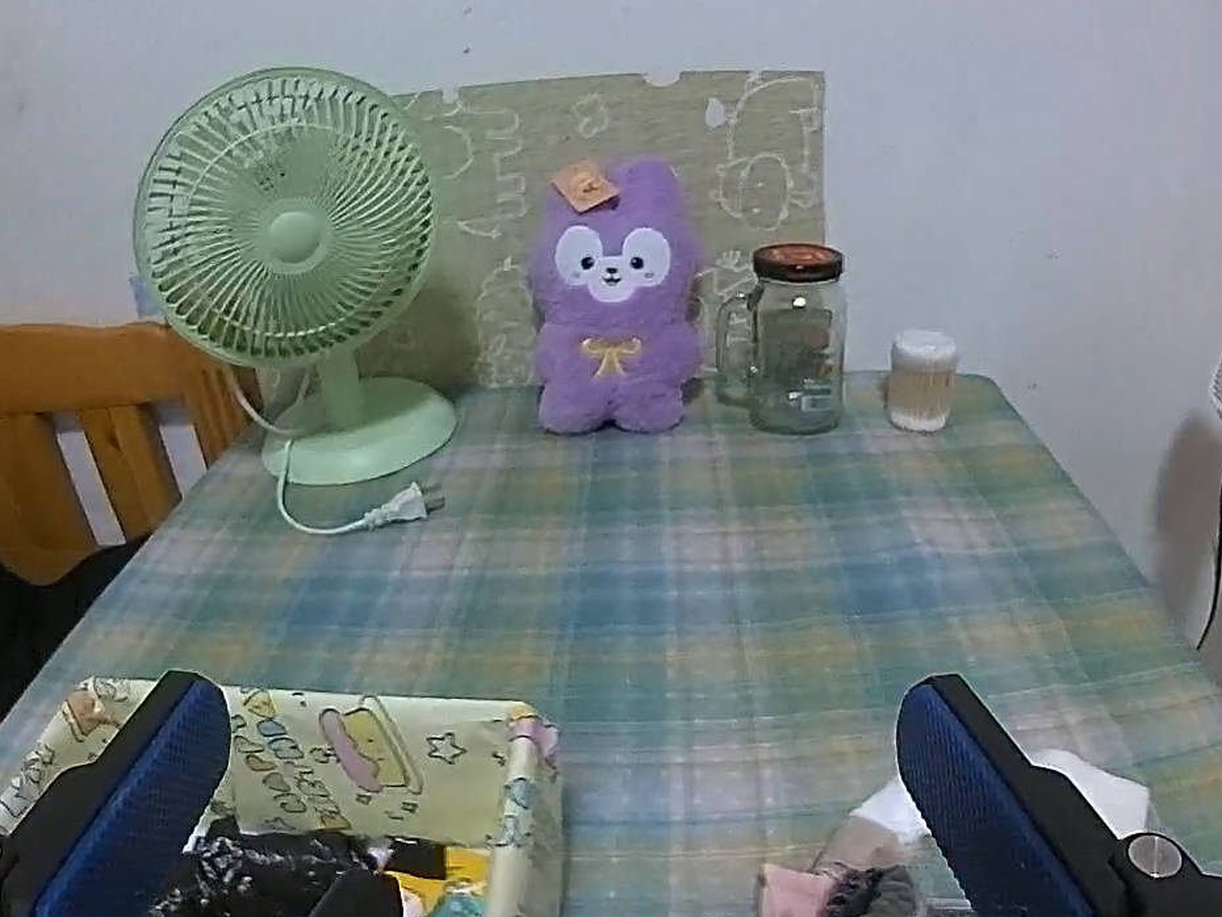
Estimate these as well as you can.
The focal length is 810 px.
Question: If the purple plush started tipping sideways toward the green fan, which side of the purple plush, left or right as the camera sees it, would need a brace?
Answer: left

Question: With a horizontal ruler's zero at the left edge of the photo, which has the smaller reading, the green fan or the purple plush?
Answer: the green fan

